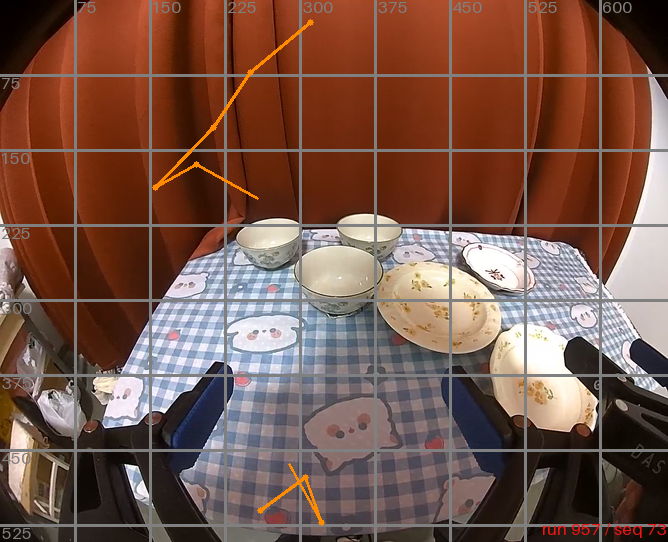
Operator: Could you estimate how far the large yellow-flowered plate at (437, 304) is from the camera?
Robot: 40.2 centimetres
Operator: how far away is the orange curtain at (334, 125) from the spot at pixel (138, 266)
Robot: 61.1 centimetres
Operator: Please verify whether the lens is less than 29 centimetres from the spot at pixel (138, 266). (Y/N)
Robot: N
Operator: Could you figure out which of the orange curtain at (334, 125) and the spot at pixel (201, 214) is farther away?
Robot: the spot at pixel (201, 214)
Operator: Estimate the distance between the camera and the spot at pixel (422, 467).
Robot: 21.6 centimetres
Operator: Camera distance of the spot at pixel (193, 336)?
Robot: 35.2 centimetres
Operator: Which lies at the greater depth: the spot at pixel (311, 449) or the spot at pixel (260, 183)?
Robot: the spot at pixel (260, 183)
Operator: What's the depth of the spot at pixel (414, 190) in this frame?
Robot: 55.1 centimetres
